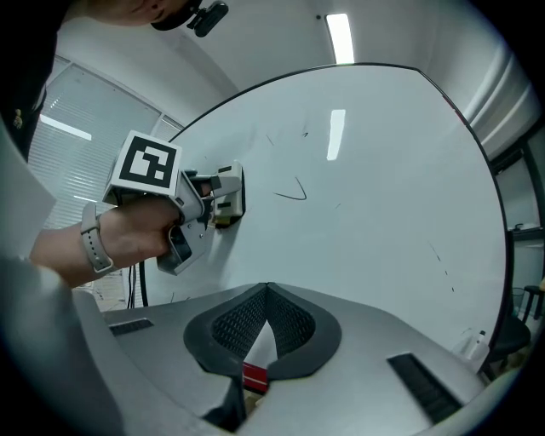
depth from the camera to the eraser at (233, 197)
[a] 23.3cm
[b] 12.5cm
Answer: a
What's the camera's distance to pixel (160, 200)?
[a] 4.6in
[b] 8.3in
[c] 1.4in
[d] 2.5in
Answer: a
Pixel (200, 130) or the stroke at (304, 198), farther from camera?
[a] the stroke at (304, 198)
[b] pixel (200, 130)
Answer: b
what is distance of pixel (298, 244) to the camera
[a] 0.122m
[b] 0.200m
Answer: b
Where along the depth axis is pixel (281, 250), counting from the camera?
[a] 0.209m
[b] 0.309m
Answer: a
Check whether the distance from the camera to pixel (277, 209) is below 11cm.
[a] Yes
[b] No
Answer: b
